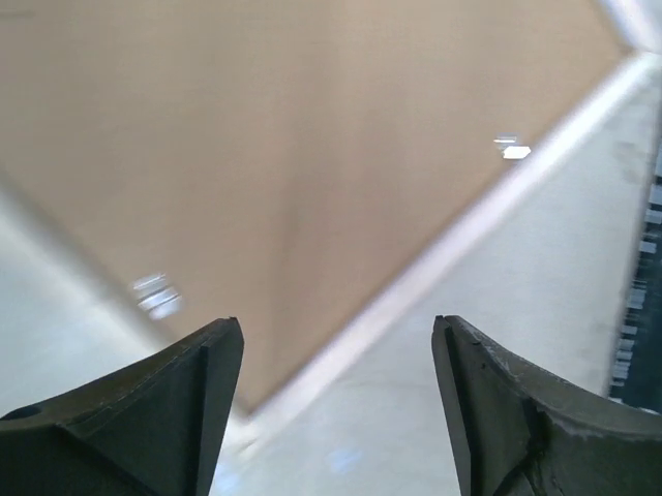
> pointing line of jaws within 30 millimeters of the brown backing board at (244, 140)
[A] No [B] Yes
A
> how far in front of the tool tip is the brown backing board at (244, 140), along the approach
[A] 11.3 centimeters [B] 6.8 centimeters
A
